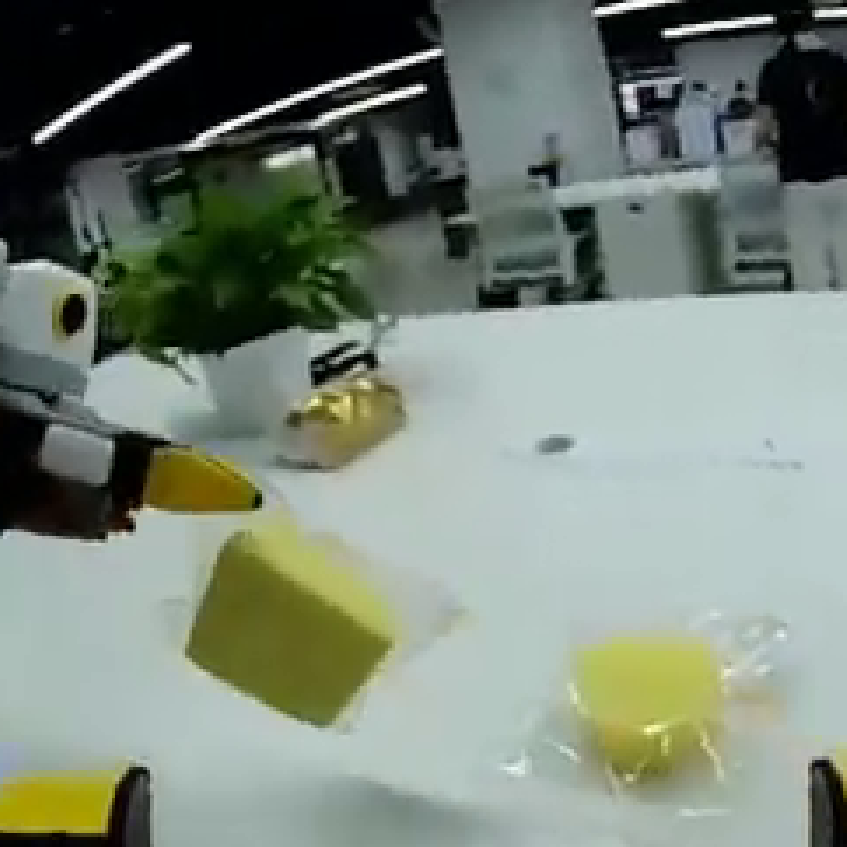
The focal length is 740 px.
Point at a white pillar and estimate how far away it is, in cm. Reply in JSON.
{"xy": [530, 75], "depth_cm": 517.9}
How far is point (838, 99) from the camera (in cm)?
240.4
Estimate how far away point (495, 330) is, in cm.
126.8
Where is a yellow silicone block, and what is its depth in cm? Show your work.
Position in the image: (299, 628)
Edge pixels: (214, 574), (371, 673)
Apparent span = √((371 − 214)² + (673 − 574)²) = 186 px
Actual span ≈ 8.1 cm
Depth = focal length × actual span / apparent span = 740 × 8.1 / 186 = 32.2 cm
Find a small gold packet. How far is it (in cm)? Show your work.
Position in the image: (351, 411)
Edge pixels: (286, 457), (393, 386)
Apparent span = √((393 − 286)² + (457 − 386)²) = 128 px
Actual span ≈ 15.3 cm
Depth = focal length × actual span / apparent span = 740 × 15.3 / 128 = 88.5 cm
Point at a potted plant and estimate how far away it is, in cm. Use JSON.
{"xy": [229, 295], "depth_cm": 88.4}
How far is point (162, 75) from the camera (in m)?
5.008
